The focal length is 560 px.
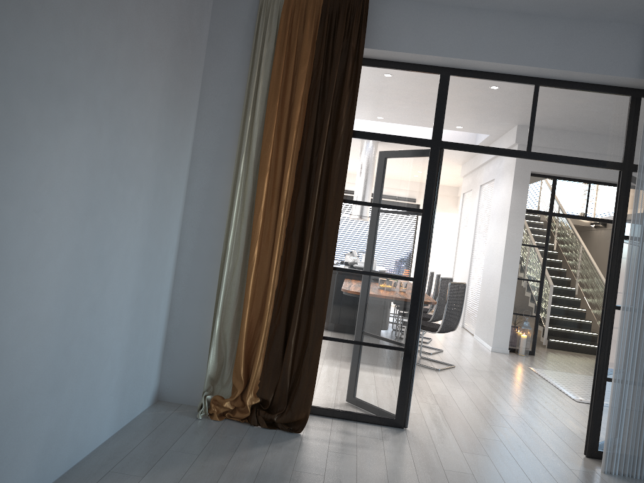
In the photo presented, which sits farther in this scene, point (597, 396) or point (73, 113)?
point (597, 396)

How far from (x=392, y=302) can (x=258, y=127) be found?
5.29 feet

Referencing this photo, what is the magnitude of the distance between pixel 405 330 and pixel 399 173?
117 cm

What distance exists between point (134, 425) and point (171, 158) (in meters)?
1.70

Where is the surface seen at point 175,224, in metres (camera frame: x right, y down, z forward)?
(-1.03, -0.02, 3.90)

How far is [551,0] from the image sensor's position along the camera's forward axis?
3690 mm

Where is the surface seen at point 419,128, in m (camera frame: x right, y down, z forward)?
(0.73, -0.74, 4.17)

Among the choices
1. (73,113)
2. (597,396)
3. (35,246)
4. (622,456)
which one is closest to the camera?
(35,246)

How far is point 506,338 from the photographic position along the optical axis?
816 cm

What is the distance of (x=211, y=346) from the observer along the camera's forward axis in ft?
12.6

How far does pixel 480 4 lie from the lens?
389 cm

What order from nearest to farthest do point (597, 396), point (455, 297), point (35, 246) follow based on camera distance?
point (35, 246)
point (597, 396)
point (455, 297)

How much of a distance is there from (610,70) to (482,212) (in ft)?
21.0

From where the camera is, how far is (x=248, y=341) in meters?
3.87

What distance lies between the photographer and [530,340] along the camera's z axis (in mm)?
8331

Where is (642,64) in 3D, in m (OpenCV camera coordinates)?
(2.22, -1.13, 3.87)

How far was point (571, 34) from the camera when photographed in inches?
154

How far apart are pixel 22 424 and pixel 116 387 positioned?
0.93 meters

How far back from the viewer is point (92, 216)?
8.78 ft

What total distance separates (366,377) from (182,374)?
134 centimetres

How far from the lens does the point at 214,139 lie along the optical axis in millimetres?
4042

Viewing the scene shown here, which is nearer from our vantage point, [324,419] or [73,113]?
[73,113]
